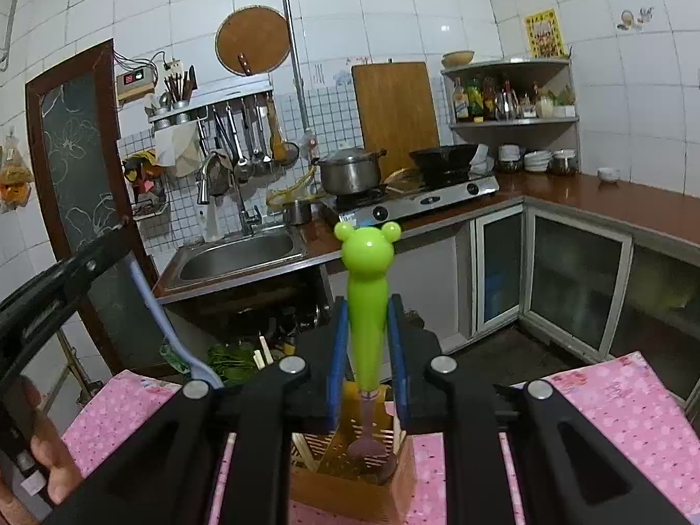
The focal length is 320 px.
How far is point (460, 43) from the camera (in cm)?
162.7
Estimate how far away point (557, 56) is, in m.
1.354
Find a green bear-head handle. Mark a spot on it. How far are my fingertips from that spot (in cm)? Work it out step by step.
Where the fingertips would meet: at (368, 309), depth ≈ 12.9 cm
Green bear-head handle: at (365, 247), depth ≈ 10.6 cm
Ahead = object depth - fingertip depth = 10.6 - 12.9 = -2.3 cm
Right of the fingertips ≈ -0.1 cm
Down from the fingertips ≈ -2.8 cm
Total distance = √(ahead² + right² + down²) = √((-2.3)² + (-0.1)² + (-2.8)²) = 3.6 cm
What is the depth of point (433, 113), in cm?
163.4
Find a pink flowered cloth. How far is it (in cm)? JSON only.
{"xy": [603, 386], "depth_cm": 31.8}
